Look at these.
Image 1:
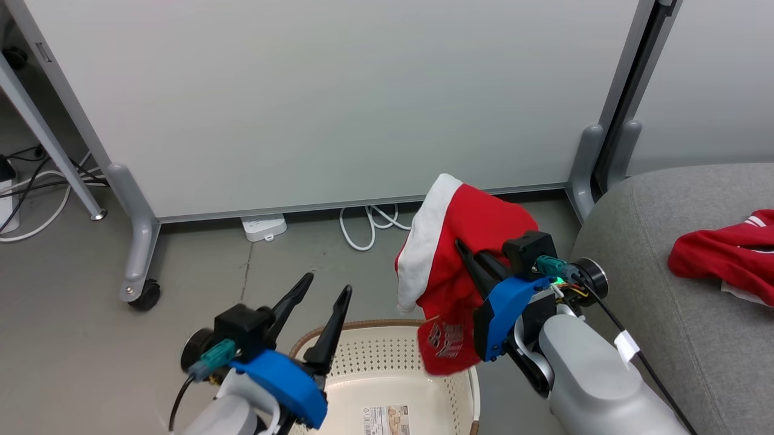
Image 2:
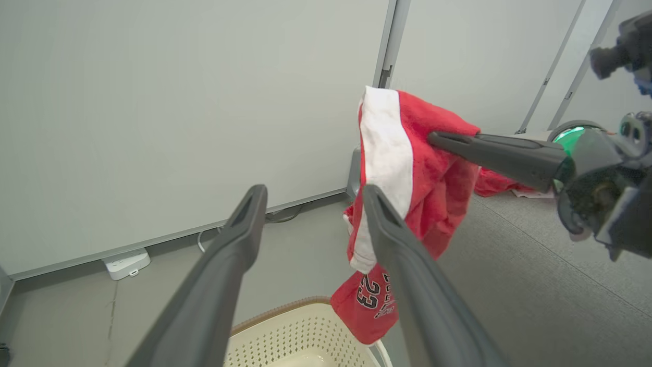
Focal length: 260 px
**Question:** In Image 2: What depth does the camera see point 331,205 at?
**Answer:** approximately 96.7 centimetres

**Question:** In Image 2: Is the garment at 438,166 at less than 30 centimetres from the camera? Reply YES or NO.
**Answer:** YES

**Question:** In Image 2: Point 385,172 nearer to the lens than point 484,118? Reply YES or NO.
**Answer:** YES

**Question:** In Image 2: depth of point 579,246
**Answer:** approximately 37.1 centimetres

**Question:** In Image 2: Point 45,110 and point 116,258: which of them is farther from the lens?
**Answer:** point 116,258

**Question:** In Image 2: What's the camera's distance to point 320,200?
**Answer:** approximately 98.8 centimetres

